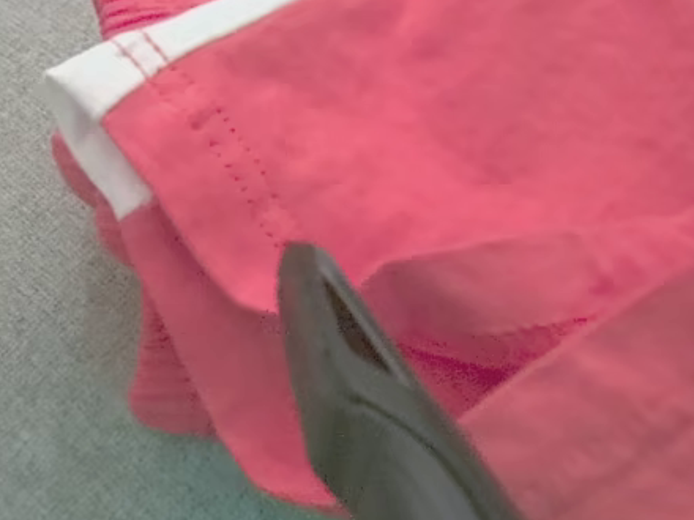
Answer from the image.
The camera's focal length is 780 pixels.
range to the garment @ (518, 131): 15.2 centimeters.
viewer distance to the spot at (598, 170): 15.3 centimeters.
the spot at (130, 182) or the spot at (85, 465) farther away: The spot at (85, 465).
3D dist the garment @ (518, 131) to the spot at (417, 219): 3.1 centimeters.
measured distance the spot at (85, 465) to the spot at (130, 182): 8.1 centimeters.
depth reading for the spot at (417, 219): 13.4 centimeters.
depth reading for the spot at (462, 245): 12.7 centimeters.
